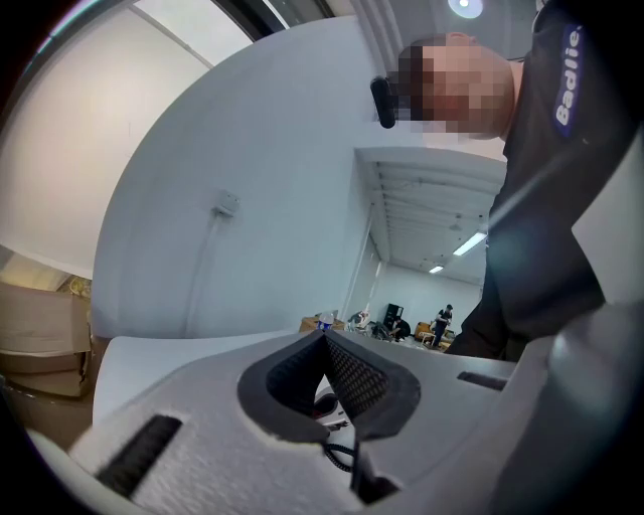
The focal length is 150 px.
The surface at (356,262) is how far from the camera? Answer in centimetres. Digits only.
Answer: 210.3
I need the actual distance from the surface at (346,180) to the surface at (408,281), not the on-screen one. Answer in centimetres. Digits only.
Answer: 414.6
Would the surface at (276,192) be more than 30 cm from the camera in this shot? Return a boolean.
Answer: True
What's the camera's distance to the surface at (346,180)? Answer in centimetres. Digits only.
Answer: 142.6
